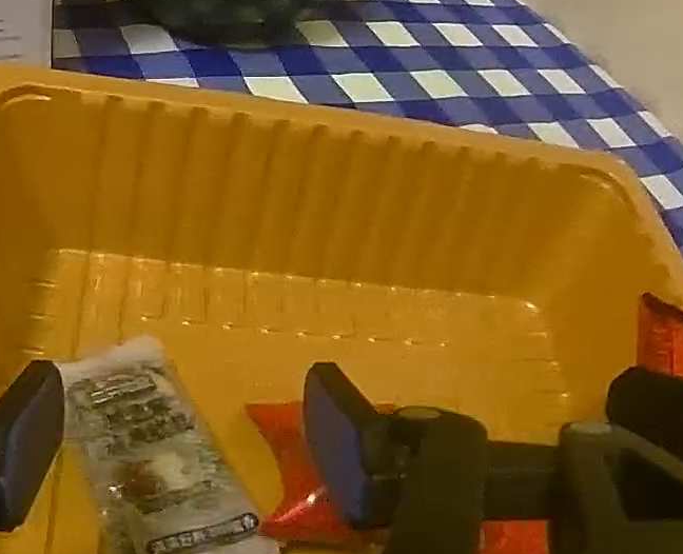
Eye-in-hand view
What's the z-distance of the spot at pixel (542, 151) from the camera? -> roughly 319mm
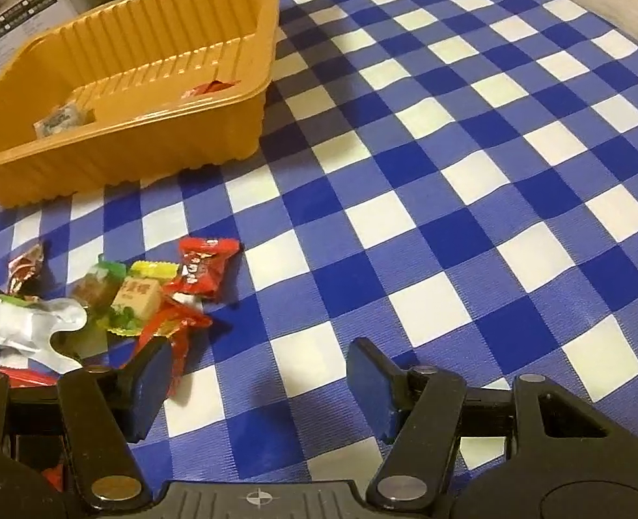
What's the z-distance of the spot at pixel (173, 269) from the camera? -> roughly 243mm
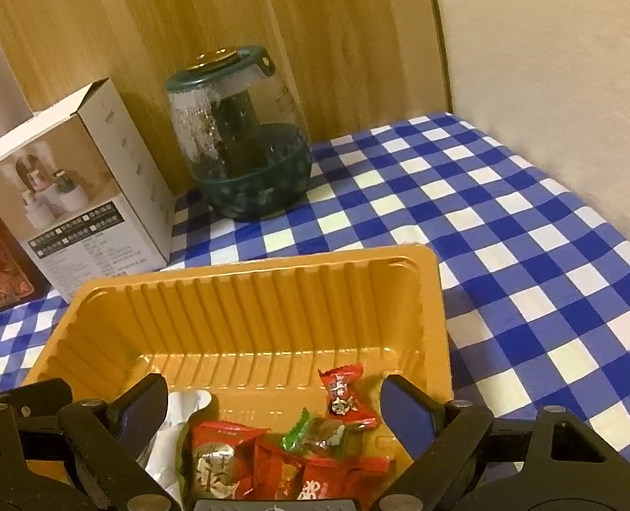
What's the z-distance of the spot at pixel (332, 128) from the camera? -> roughly 537mm
